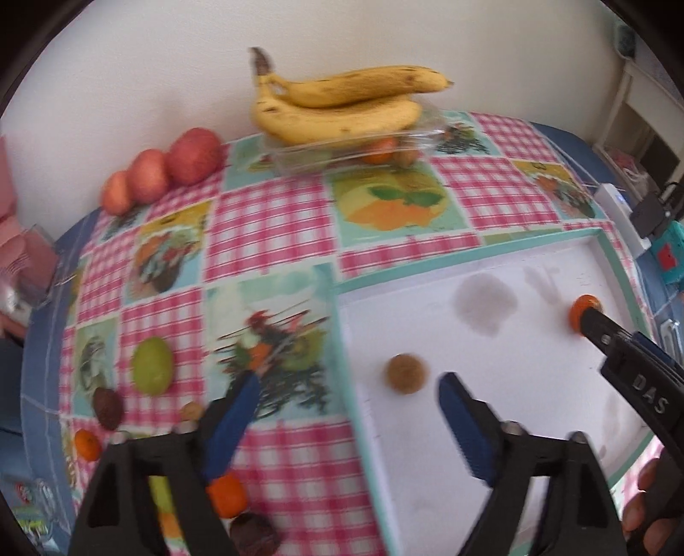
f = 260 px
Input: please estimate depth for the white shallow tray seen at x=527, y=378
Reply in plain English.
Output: The white shallow tray seen at x=527, y=378 lies at roughly 15.6 centimetres from the camera.
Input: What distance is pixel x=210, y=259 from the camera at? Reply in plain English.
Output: The depth of pixel x=210, y=259 is 21.8 centimetres.
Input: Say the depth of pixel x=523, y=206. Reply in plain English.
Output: The scene depth at pixel x=523, y=206 is 21.4 centimetres.
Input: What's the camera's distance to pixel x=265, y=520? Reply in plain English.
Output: The distance from the camera to pixel x=265, y=520 is 12.5 centimetres.
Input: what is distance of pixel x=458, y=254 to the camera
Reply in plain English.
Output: From the viewpoint of this photo, pixel x=458, y=254 is 17.0 centimetres away.
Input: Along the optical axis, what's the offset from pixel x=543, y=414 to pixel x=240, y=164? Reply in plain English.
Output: Measured from the camera, pixel x=240, y=164 sits behind pixel x=543, y=414 by 14.1 centimetres.
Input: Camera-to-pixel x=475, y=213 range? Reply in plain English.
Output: The depth of pixel x=475, y=213 is 21.4 centimetres.
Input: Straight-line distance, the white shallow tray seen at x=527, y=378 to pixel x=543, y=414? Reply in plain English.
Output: From the white shallow tray seen at x=527, y=378 to pixel x=543, y=414 it is 3.4 centimetres.
